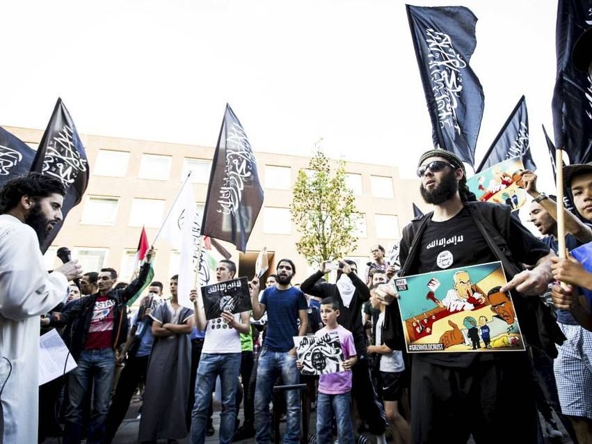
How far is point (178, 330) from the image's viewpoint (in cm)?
517

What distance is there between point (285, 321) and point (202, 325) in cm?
130

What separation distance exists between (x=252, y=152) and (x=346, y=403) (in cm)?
457

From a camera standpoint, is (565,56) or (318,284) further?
(318,284)

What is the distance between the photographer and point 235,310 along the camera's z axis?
4.58 metres

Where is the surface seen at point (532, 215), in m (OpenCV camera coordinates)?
(2.35, -0.07, 3.24)

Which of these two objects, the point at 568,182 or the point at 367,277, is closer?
the point at 568,182

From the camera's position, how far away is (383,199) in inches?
1130

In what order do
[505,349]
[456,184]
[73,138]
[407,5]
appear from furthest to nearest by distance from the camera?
[73,138]
[407,5]
[456,184]
[505,349]

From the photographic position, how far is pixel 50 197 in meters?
2.74

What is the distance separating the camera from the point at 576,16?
2568mm

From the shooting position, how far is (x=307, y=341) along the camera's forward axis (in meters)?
4.06

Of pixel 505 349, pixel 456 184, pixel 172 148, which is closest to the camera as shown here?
pixel 505 349

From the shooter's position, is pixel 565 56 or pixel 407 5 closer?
pixel 565 56

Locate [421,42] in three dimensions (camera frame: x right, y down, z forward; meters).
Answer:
(1.65, -2.35, 4.33)

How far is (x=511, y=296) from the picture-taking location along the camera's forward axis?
6.25 ft

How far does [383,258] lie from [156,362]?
4.38 m

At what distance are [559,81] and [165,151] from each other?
89.5 ft

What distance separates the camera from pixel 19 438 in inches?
82.6

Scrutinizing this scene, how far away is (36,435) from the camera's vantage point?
2.28m

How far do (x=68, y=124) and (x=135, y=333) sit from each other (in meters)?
3.73

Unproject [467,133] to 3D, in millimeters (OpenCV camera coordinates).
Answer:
(2078, -1067, 3992)

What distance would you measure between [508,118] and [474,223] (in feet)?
17.4
